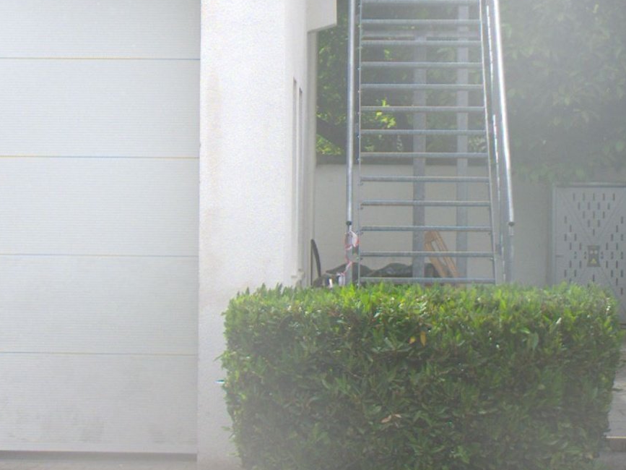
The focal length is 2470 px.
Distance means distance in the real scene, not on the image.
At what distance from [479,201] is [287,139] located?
8752 millimetres

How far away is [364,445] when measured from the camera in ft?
41.5

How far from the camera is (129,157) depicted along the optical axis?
15.4m

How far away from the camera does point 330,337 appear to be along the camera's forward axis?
500 inches

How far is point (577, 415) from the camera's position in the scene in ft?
42.0

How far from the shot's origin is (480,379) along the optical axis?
12.7 m

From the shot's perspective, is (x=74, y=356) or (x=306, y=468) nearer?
(x=306, y=468)

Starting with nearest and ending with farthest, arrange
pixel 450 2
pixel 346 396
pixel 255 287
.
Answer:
pixel 346 396 → pixel 255 287 → pixel 450 2

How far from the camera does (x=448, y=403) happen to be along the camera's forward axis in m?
12.6

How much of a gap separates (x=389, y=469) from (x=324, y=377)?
58 cm

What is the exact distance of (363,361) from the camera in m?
12.7

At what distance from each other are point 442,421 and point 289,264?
2.26 metres

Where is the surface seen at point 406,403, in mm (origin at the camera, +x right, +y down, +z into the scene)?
(478, 851, 12661)

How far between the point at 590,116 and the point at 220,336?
11.1 meters

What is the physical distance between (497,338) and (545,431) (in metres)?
0.53

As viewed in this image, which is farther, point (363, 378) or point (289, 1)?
point (289, 1)

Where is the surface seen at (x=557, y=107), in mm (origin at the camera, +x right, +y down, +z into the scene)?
(2488, -1290, 25319)

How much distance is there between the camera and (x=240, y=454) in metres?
14.7

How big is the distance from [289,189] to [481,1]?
8.87m

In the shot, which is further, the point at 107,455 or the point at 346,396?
the point at 107,455

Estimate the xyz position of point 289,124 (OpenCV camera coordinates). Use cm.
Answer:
(-14, -65, 1462)

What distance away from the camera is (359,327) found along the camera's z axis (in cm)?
1268

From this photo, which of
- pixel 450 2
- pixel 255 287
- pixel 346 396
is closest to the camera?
pixel 346 396
